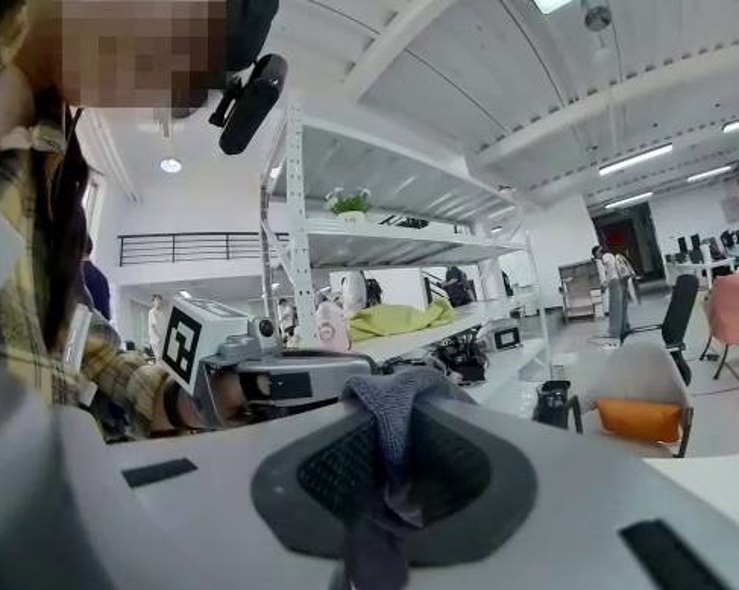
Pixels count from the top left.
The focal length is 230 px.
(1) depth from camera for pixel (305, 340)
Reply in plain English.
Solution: It's roughly 2.0ft from the lens.
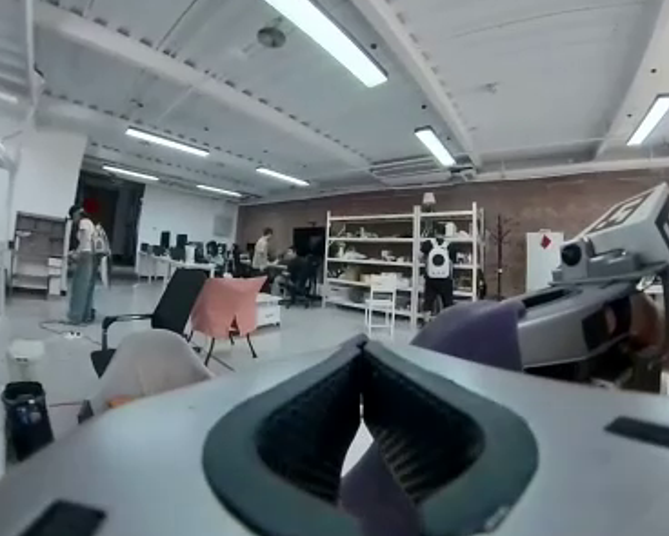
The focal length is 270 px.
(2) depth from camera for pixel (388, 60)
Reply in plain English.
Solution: It's roughly 6.6ft from the lens.
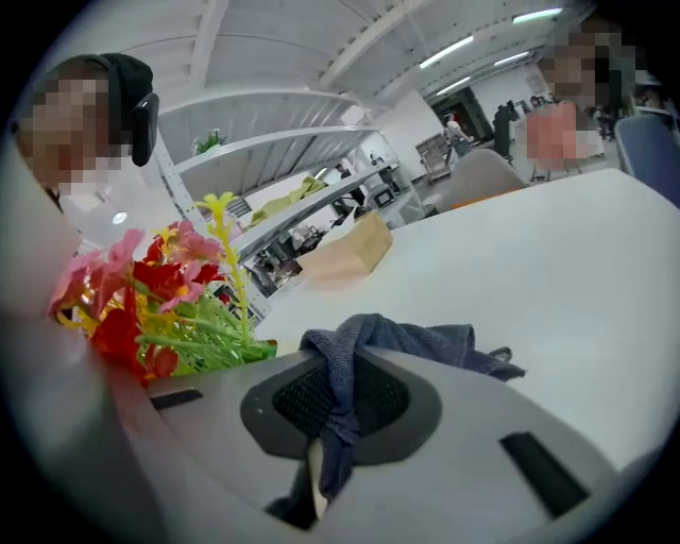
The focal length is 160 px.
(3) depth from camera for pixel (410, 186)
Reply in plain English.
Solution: It's roughly 5.7ft from the lens.
